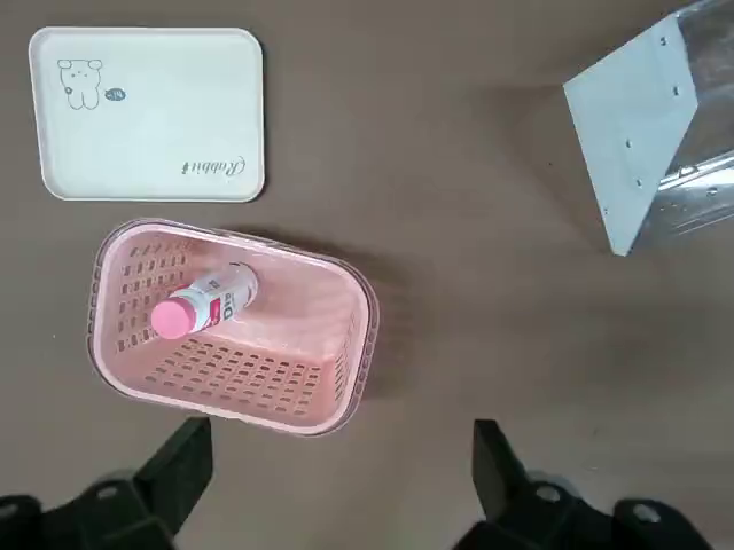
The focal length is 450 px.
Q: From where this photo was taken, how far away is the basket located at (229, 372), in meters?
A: Approximately 0.565 meters
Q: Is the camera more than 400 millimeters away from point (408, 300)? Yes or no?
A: Yes
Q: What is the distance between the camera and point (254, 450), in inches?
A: Approximately 26.5 inches
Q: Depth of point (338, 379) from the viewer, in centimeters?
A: Approximately 54.6 centimeters
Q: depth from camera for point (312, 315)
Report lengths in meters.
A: Approximately 0.626 meters
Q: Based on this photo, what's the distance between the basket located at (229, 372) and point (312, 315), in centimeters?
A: Approximately 13.4 centimeters
